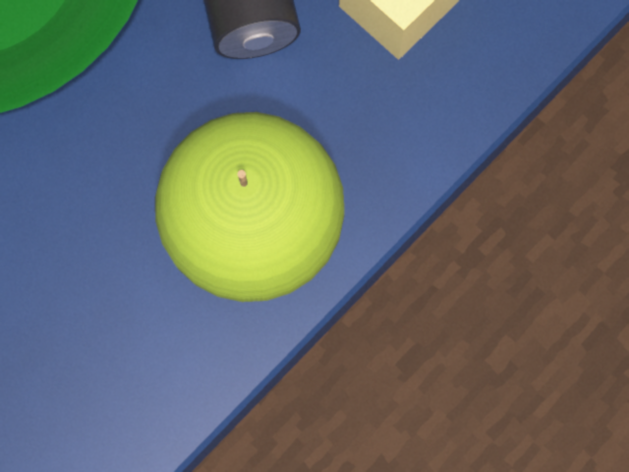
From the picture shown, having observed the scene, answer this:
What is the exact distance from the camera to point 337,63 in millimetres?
414

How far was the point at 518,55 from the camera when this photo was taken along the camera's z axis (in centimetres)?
41.4

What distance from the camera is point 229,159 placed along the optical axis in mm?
344

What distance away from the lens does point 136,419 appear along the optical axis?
384mm

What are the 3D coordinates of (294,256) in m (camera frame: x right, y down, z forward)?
(-0.007, 0.007, 0.347)

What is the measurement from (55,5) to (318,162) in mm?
137

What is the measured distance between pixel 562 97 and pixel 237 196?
3.568 feet

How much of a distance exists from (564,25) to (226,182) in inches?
6.31

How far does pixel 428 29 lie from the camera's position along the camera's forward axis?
1.364ft

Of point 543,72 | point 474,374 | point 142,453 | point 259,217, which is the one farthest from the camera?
point 474,374

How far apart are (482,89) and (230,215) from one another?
0.126 meters

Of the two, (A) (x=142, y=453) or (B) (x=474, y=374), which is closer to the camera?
(A) (x=142, y=453)

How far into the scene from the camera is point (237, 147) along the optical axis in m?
0.345

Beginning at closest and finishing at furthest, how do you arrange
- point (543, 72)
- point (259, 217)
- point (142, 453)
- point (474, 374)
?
point (259, 217) → point (142, 453) → point (543, 72) → point (474, 374)

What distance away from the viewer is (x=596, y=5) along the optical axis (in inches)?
16.49

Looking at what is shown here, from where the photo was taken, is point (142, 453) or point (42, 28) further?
point (42, 28)

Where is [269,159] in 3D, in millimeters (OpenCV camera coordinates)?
(-14, -24, 344)

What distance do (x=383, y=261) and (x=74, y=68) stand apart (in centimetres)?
13.4

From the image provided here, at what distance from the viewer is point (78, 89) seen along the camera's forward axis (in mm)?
413

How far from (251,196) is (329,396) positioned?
96.0cm

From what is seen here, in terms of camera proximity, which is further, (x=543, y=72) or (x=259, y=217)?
(x=543, y=72)

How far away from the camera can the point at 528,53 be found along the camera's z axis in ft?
1.360

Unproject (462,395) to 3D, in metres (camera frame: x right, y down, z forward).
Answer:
(0.176, 0.190, 1.276)
